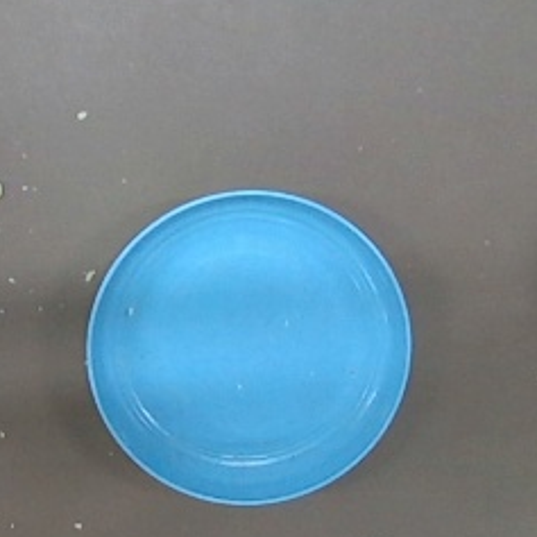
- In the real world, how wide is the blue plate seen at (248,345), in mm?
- 197 mm
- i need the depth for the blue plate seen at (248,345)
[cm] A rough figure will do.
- 56 cm
